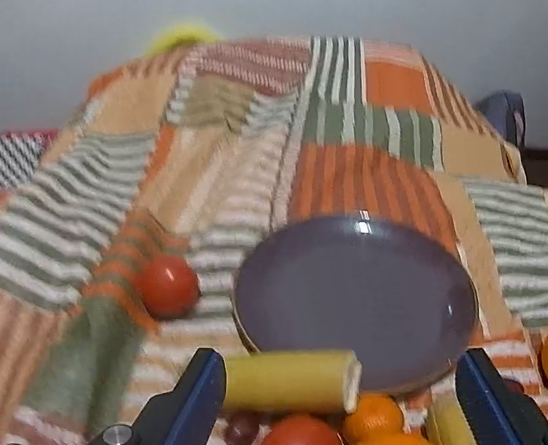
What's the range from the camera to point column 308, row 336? ~28.6 cm
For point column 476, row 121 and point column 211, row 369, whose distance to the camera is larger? Point column 476, row 121
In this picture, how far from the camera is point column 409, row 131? ~53.6 cm
